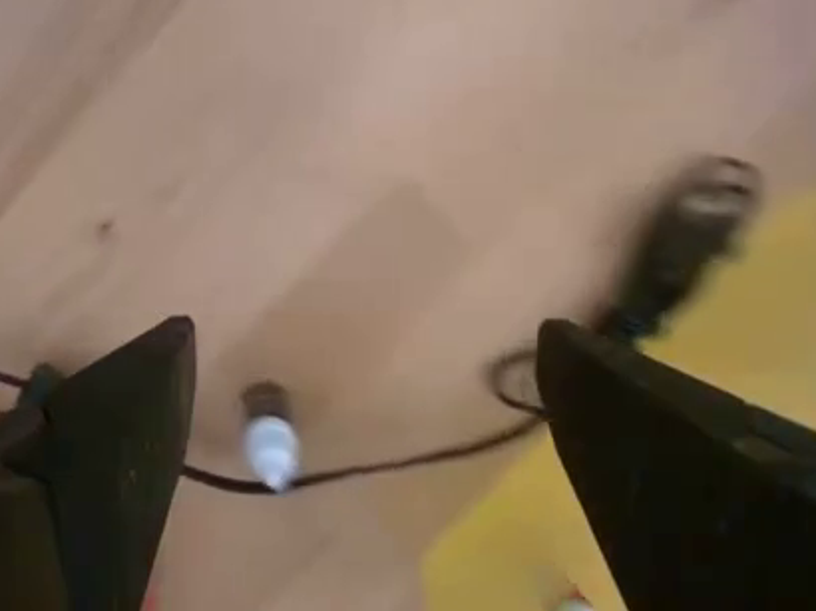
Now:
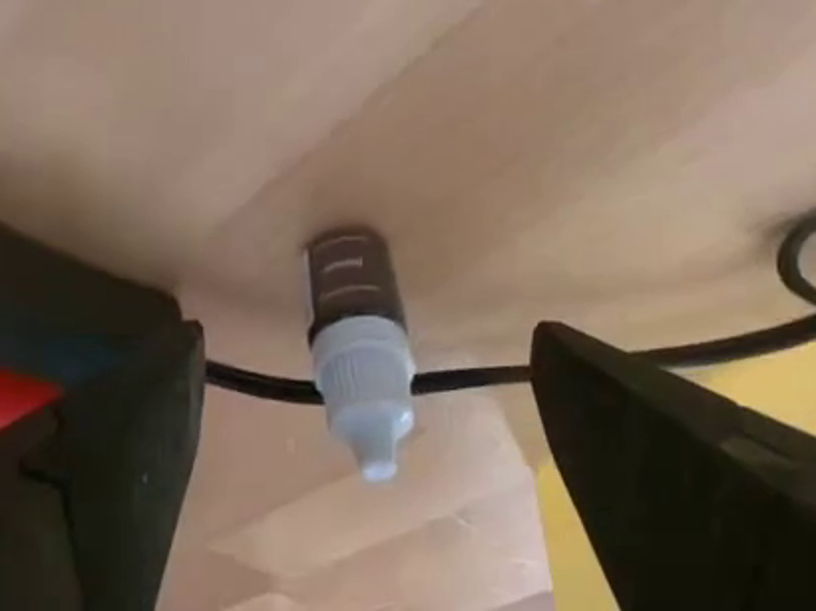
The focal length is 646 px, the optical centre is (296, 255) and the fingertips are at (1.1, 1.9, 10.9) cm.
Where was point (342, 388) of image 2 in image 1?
[259, 446]
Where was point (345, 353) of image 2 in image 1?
[261, 431]
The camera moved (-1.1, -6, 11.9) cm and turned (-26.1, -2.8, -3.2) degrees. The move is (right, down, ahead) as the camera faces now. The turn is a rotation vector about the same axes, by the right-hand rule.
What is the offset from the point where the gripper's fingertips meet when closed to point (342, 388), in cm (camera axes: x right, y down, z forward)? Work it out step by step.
In image 1: (259, 446)
Lens distortion: small
Corrected for the turn = (259, 446) rotated by (26.1, 2.8, 3.2) degrees = (290, 144)
Disparity in y = 144 − 388 = -244 px
Pixels from centre = 144 − 255 = -111 px
Depth = (focal length × move down − pixels from centre × move ahead) ÷ disparity = (646 × (-6) − (-111) × 11.9) ÷ (-244) = (-3876 − (-1320.9)) ÷ (-244) = -2555.1 ÷ (-244) = 10.5 cm
Right of the camera = (x − centre x) × depth ÷ focal length = (342 − 296) × 10.5 ÷ 646 = 0.7 cm
Down from the camera = (y − centre y) × depth ÷ focal length = (388 − 255) × 10.5 ÷ 646 = 2.2 cm
Offset = (right, down, depth) − fingertips = (0.7, 2.2, 10.5) − (1.1, 1.9, 10.9) = (-0.4, 0.3, -0.4) cm
Is that point where the fingertips would close? yes
